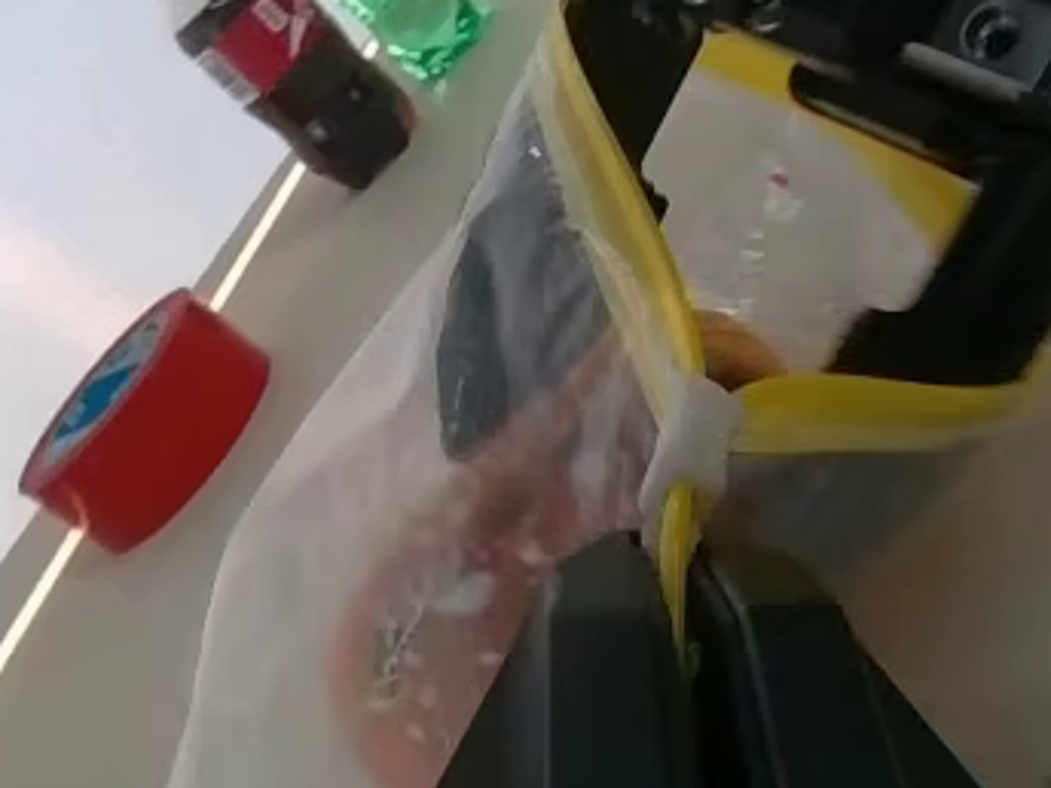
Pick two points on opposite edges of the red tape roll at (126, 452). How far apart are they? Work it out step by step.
Actual size ≈ 10.4 cm
Edge pixels: (70, 523), (228, 325)
Apparent size = sqrt((228 - 70)^2 + (523 - 325)^2) = 253 px
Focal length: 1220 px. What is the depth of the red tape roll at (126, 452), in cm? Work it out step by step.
Depth = focal length * actual size / apparent size = 1220 * 10.4 / 253 = 50.2 cm
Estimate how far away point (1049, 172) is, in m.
0.14
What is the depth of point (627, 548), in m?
0.09
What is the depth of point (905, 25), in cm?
13.3
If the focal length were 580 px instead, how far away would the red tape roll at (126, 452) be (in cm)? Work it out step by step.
Depth = focal length * actual size / apparent size = 580 * 10.4 / 253 = 23.8 cm
